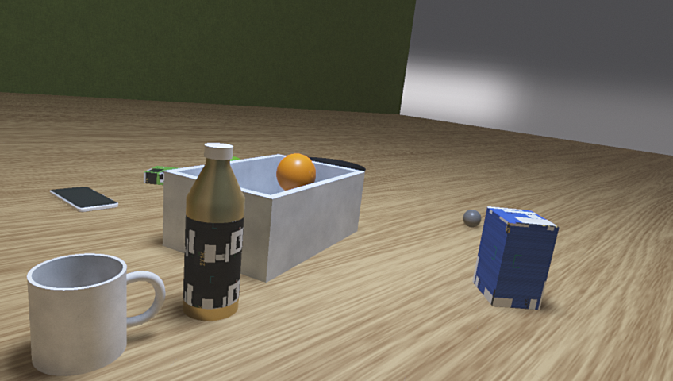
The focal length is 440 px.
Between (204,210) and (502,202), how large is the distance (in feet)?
3.317

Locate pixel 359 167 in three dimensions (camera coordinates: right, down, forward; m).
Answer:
(0.070, -0.072, 1.342)

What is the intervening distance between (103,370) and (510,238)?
19.33 inches

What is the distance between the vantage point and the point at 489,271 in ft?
2.046

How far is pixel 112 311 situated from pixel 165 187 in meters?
0.295

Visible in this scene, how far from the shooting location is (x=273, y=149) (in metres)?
1.749

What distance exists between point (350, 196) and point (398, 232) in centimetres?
15.2

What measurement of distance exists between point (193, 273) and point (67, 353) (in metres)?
0.137

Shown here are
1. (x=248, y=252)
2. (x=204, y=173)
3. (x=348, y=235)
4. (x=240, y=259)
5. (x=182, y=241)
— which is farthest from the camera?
(x=348, y=235)

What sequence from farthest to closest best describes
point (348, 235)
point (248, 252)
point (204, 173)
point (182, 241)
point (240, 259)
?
point (348, 235), point (182, 241), point (248, 252), point (240, 259), point (204, 173)

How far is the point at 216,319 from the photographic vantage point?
1.620ft

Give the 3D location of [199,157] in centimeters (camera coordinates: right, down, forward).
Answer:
(-44.5, -10.7, 141.8)

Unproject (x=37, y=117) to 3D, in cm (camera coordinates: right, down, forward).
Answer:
(-128.9, -31.3, 188.3)

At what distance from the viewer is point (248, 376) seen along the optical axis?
0.408 metres

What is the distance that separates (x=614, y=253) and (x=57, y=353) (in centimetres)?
97.3

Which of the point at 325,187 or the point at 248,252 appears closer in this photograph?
the point at 248,252

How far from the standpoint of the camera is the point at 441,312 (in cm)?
57.3

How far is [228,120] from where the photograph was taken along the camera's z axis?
2683 mm

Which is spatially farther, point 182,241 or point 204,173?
point 182,241

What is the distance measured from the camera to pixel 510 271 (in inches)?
23.36

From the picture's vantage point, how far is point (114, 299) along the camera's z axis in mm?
395

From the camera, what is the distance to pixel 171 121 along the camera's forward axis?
230.9cm
